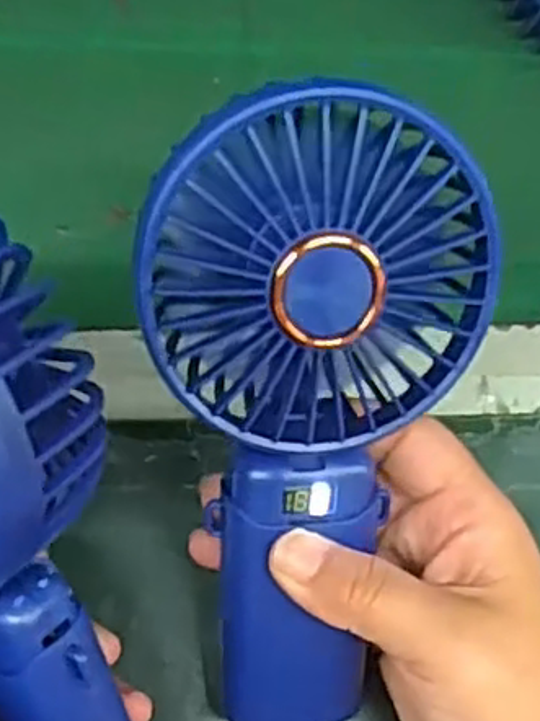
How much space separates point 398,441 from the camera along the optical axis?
0.290m

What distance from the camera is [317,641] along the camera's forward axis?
0.290m

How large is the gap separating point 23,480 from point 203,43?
0.822ft

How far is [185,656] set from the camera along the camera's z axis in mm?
328

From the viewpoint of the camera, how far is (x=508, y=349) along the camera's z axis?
1.223 ft

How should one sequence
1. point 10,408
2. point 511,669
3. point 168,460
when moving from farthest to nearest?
point 168,460, point 511,669, point 10,408

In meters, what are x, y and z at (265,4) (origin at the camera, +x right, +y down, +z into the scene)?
(-0.002, -0.130, 0.405)

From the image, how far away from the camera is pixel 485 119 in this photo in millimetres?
407

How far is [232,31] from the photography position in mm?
402

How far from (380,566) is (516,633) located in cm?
3.9

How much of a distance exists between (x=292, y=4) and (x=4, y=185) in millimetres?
128

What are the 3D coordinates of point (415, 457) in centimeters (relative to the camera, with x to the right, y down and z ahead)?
(4.1, 2.8, 28.8)

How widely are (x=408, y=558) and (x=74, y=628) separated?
10.3 cm

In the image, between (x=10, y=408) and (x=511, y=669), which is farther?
(x=511, y=669)

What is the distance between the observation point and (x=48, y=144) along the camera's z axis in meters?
0.388

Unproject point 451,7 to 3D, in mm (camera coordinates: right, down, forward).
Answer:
(69, -132, 414)

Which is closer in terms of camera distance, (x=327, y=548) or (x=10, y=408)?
(x=10, y=408)

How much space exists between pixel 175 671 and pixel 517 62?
10.36 inches

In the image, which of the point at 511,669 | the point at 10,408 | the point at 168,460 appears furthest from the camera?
the point at 168,460

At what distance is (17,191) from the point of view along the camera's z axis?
0.385 meters

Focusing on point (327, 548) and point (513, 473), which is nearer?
point (327, 548)

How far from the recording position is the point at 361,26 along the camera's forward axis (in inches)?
16.15

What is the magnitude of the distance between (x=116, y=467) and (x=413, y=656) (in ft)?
0.416
